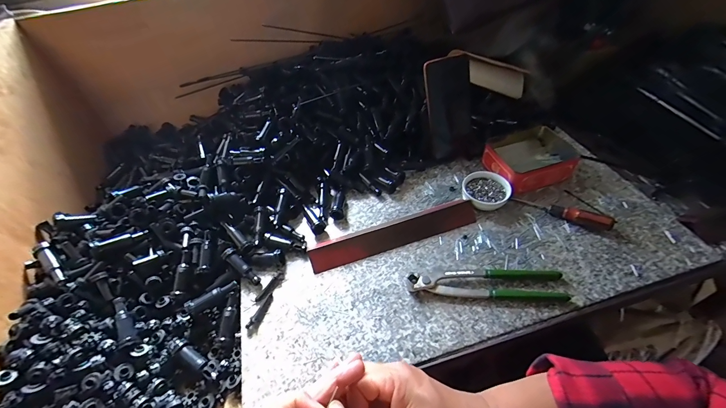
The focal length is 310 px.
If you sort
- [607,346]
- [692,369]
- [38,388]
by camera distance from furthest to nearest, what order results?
[607,346]
[38,388]
[692,369]

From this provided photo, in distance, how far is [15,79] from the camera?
1.549ft

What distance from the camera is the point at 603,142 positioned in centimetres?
59.7

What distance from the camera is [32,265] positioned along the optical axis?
1.351ft

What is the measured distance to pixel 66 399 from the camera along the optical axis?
33.6cm

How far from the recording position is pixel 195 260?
446mm

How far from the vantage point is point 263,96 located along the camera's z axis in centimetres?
57.3

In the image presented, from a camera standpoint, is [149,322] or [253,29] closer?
[149,322]

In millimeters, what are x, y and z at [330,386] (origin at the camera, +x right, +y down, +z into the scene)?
(-25, 136, 228)

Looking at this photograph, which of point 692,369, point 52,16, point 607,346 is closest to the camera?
point 692,369

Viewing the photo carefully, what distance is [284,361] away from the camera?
1.214 feet

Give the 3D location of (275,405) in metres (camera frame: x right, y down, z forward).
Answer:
(-0.057, 0.131, 0.200)

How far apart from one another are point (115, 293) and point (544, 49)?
0.933m

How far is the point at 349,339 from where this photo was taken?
38.1cm

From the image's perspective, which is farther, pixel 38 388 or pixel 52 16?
pixel 52 16

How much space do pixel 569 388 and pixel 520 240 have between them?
229 millimetres

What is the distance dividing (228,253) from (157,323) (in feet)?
0.408

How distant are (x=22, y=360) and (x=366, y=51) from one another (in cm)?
68.0

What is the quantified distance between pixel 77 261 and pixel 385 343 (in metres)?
0.429

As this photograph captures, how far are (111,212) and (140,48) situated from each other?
348 millimetres

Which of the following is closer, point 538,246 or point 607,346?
point 538,246

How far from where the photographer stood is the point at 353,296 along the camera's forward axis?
41.7 centimetres

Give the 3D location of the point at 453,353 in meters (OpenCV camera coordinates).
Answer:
(0.107, 0.176, 0.362)
